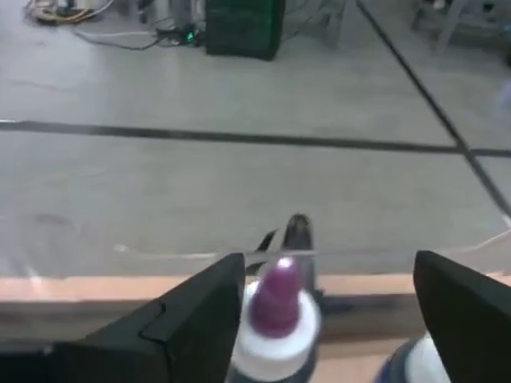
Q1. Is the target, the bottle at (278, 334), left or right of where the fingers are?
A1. The answer is left.

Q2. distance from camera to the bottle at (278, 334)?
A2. It's 15.6 centimetres away.

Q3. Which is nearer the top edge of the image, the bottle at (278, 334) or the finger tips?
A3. The finger tips are nearer the top of the image than the bottle at (278, 334).

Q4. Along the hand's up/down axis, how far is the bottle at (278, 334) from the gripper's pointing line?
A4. Around 5.1 centimetres down, I think.

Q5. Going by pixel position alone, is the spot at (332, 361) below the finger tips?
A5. Yes.

